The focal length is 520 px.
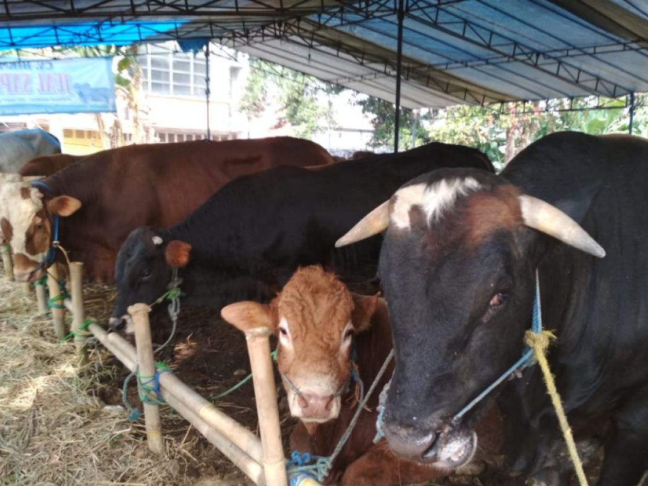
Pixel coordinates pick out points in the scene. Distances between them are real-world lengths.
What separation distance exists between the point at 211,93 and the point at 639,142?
33202 mm

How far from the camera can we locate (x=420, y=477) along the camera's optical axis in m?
2.74

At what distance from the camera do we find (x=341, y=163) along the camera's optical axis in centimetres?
543

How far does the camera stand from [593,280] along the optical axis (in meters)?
2.22

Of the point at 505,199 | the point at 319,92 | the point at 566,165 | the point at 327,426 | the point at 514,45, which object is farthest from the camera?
the point at 319,92

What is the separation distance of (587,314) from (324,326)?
46.8 inches

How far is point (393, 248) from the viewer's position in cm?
178

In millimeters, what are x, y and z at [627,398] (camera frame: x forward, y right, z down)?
(2336, 1391, 715)

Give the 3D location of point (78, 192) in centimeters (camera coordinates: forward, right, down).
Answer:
(591, -279, -57)

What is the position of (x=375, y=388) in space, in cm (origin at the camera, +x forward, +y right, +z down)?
(294, 30, 83)

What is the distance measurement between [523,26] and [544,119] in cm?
1630

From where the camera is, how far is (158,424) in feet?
11.2

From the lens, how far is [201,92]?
107 feet

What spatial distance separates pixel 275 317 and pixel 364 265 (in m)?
2.64

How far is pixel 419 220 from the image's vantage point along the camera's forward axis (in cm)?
174

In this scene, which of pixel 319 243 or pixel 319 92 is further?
pixel 319 92

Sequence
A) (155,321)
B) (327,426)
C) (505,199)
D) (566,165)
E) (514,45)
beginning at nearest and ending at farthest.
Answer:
(505,199), (566,165), (327,426), (155,321), (514,45)

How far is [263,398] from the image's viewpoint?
208 cm

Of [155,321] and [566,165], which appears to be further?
[155,321]

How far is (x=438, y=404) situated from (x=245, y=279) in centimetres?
356

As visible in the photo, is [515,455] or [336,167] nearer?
[515,455]

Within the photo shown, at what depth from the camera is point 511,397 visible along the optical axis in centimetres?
239

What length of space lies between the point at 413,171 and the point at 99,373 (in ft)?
11.8
